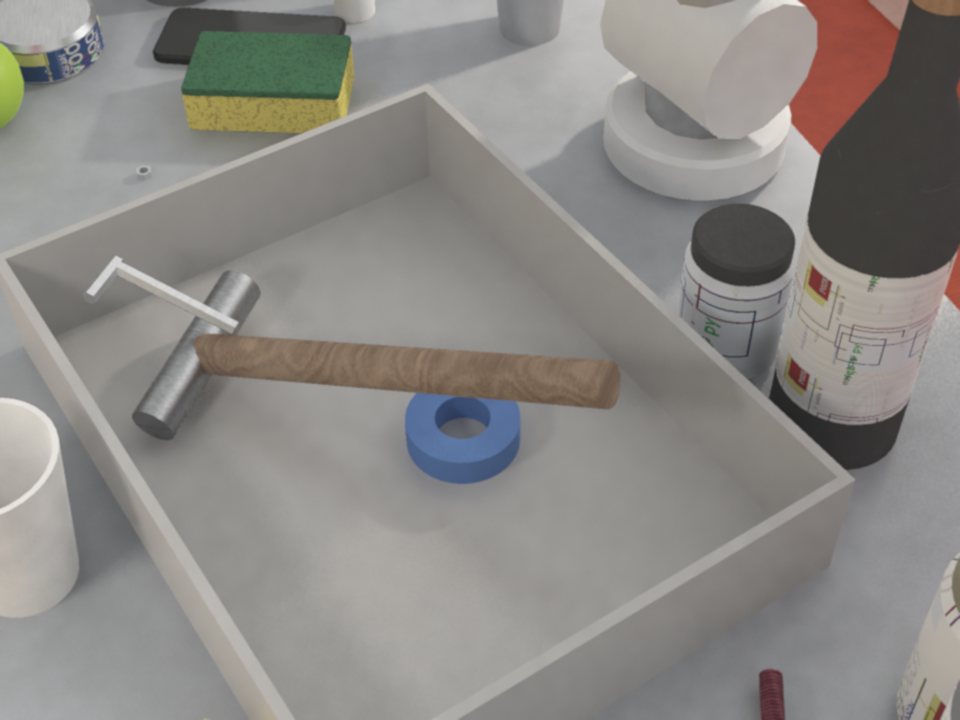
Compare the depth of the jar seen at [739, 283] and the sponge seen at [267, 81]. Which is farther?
the sponge

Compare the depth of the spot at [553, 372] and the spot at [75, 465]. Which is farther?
the spot at [75, 465]

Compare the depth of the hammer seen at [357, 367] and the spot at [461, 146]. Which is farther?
the spot at [461, 146]

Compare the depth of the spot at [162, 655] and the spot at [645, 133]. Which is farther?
the spot at [645, 133]

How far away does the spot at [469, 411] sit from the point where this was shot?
around 31.9 inches

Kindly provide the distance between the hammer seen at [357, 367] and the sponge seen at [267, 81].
around 12.7 inches

